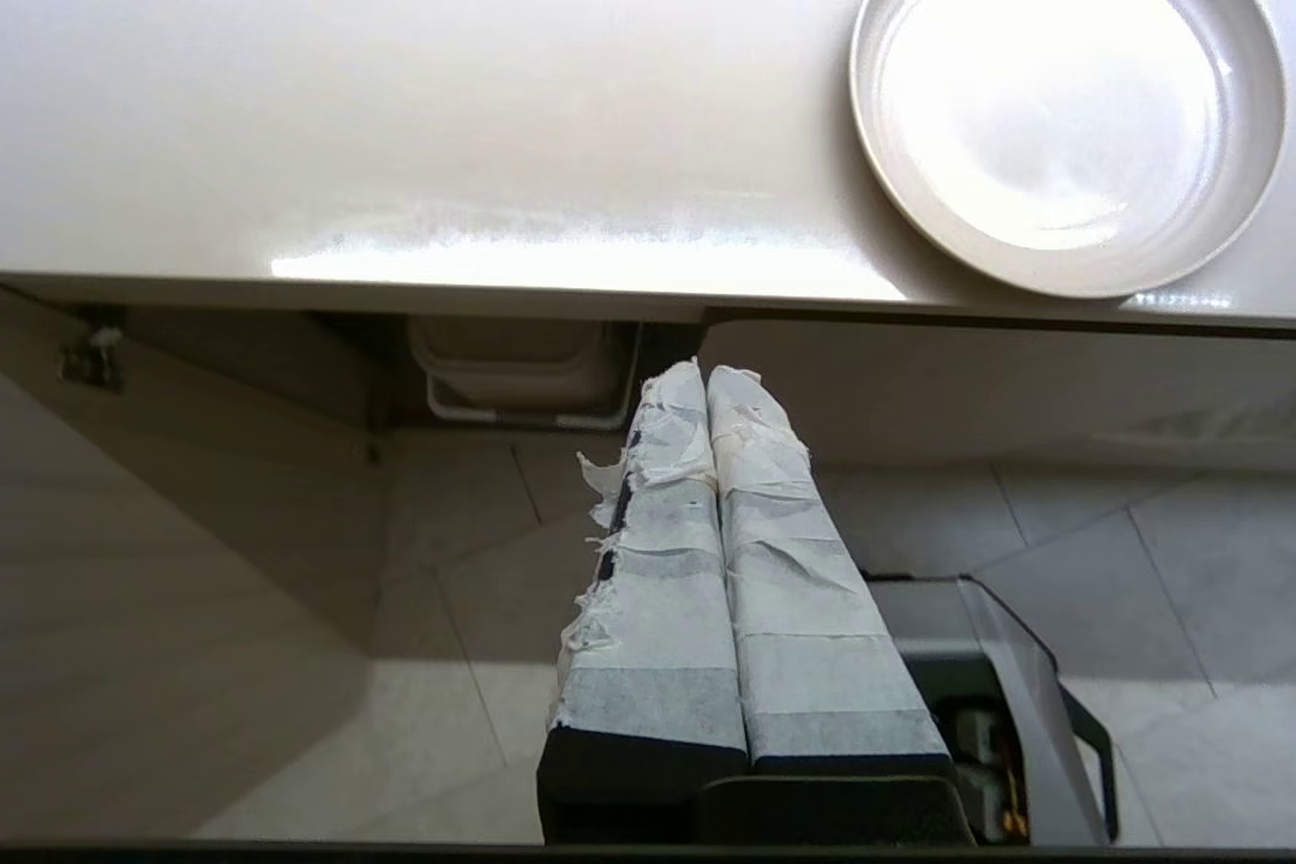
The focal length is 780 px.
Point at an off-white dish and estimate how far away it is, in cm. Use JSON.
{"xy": [1073, 118], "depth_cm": 38.0}
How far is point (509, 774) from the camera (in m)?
1.198
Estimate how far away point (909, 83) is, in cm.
37.9
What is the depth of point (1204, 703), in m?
1.215
